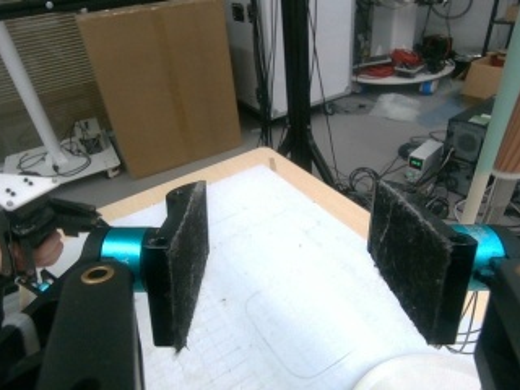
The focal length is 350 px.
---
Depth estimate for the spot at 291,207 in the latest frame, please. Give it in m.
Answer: Roughly 0.67 meters.
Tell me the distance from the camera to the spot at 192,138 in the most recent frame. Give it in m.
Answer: Its depth is about 2.13 meters.
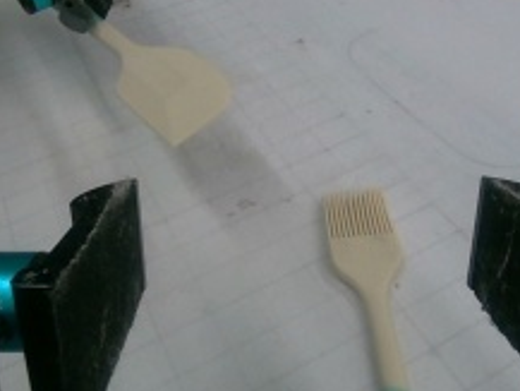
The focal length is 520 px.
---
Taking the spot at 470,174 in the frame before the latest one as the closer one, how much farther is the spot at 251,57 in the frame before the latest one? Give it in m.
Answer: Depth difference is 0.67 meters.
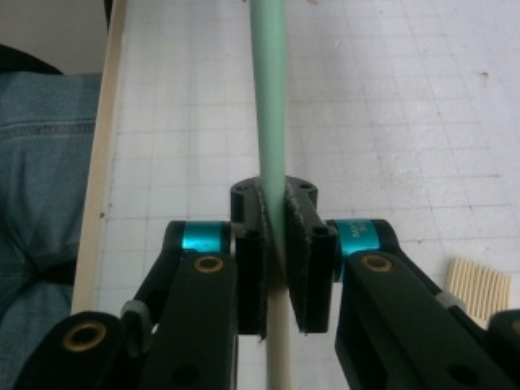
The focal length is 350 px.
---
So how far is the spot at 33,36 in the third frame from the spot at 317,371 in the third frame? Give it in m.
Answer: About 1.30 meters, straight-line.
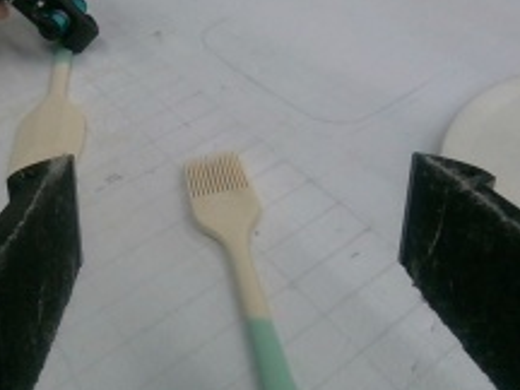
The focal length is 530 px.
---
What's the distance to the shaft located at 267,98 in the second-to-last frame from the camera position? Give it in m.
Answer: I'd estimate 0.08 meters.
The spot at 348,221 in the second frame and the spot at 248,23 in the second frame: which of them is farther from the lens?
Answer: The spot at 248,23 in the second frame.
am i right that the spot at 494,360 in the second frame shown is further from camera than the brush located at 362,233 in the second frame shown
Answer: no
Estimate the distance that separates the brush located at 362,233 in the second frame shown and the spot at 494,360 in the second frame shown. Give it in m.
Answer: approx 0.07 meters
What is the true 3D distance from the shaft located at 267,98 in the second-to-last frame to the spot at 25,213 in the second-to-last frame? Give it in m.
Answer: ~0.31 meters
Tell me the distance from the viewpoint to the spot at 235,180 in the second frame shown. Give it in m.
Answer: Estimated at 0.27 meters.
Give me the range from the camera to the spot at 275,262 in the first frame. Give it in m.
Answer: Approximately 0.56 meters.
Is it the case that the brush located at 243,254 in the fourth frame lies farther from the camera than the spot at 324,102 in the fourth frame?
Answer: no
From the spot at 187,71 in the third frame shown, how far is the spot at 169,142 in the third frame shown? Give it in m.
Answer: Roughly 0.06 meters.
